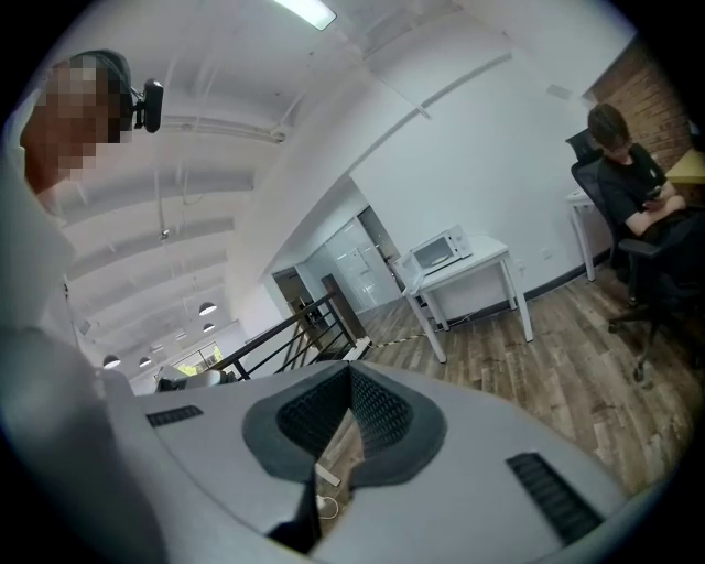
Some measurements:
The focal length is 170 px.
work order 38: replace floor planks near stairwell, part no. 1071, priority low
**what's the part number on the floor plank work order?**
part no. 1071

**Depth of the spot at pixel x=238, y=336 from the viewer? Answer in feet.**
The distance from the camera to the spot at pixel x=238, y=336 is 19.6 feet.

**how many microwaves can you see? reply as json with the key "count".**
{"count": 1}

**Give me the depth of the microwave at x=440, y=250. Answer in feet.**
The microwave at x=440, y=250 is at a depth of 4.0 feet.

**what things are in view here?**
there's a microwave on a white table, a person in an office chair, another person with a blurred face, a dark railing, a brick wall, ceiling lights and the gripper's jaws.

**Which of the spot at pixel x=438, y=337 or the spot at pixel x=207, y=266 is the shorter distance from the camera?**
Looking at the spot at pixel x=438, y=337 and the spot at pixel x=207, y=266, what sits nearer the lens is the spot at pixel x=438, y=337.

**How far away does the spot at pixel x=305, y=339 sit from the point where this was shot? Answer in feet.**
The z-distance from the camera to the spot at pixel x=305, y=339 is 11.5 feet.

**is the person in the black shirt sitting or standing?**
they're sitting down in an office chair.

